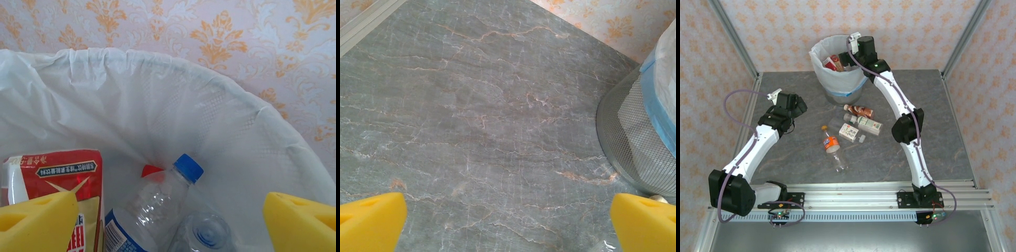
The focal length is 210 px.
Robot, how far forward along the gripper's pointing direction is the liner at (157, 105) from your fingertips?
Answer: 12.7 cm.
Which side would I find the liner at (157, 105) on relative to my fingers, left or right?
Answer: Left.
